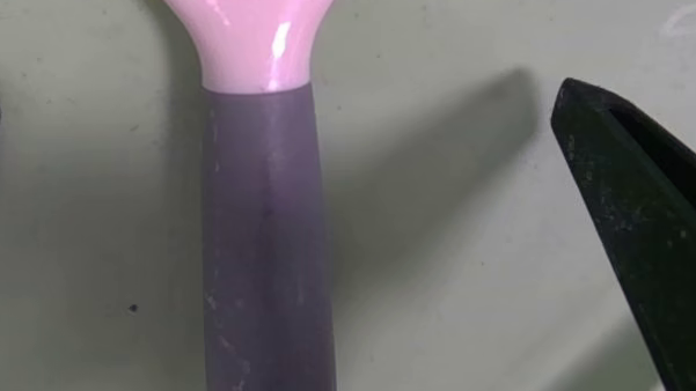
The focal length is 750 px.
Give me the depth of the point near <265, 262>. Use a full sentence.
The point near <265, 262> has a depth from the camera of 12.2 centimeters.
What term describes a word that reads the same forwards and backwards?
A palindrome
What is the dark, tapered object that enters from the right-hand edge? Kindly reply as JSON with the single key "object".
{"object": "gripper finger"}
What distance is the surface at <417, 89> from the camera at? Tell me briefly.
The surface at <417, 89> sits 13.4 centimeters from the camera.
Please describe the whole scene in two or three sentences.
A utensil-like object with a glossy pink upper part and a muted purple lower part lies on a pale grey-green surface. A dark, pointed gripper finger reaches in from the right, and soft shadows fall across the surface. The surface bears a few small specks and faint marks.
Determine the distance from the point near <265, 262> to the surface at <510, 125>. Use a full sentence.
A string stretched from the point near <265, 262> to the surface at <510, 125> would measure 5.2 centimeters.
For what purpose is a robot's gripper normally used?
It is normally used to grasp, hold and move objects.
